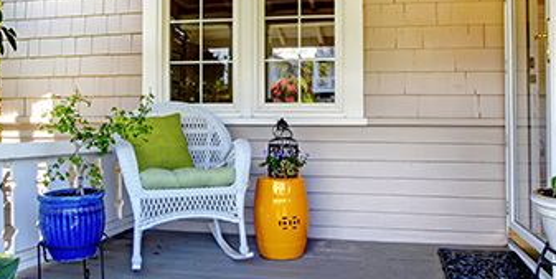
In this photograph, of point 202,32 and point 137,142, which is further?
point 202,32

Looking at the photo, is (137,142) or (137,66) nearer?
(137,142)

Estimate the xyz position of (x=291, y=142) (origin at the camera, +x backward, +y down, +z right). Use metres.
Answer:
(-3.33, 0.02, 0.08)

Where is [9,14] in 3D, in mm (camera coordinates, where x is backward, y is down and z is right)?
(-3777, -1030, -2211)

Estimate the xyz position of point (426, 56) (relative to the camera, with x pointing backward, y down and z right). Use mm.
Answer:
(-3345, -555, 984)

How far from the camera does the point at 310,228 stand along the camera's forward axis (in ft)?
11.3

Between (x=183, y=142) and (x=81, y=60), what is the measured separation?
1.26m

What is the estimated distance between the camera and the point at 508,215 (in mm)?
3254

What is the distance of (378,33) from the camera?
3378 millimetres

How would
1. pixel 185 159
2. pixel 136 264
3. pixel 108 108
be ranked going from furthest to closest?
pixel 108 108
pixel 185 159
pixel 136 264

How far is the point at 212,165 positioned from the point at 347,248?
1.05 metres

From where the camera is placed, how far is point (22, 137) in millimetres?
3837

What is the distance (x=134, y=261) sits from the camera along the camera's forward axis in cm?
261

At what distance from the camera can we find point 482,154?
3348 mm

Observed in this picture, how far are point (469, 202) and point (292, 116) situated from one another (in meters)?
1.30

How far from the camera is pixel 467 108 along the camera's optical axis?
131 inches

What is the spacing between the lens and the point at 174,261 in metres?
2.84

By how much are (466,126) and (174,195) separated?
1.97 m

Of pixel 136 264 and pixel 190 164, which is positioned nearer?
pixel 136 264

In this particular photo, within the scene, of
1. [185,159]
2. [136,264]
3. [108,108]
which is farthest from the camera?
[108,108]

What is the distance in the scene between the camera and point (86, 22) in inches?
145

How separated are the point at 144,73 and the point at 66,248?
1775 mm

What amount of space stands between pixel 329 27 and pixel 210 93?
979 mm
